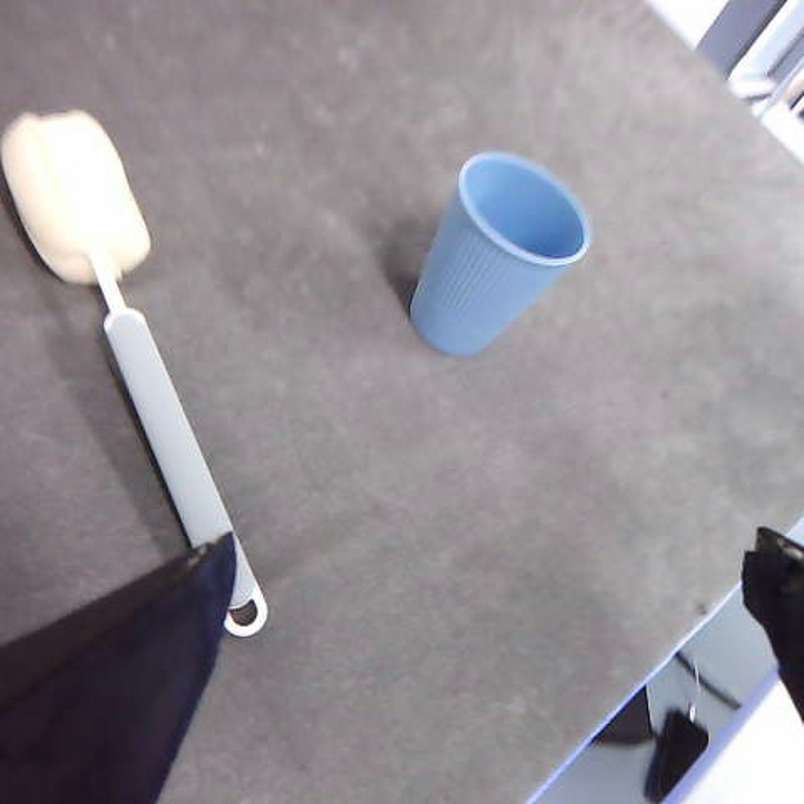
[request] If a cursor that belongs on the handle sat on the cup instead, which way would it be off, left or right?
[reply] Right
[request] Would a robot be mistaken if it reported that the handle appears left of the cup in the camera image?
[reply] No
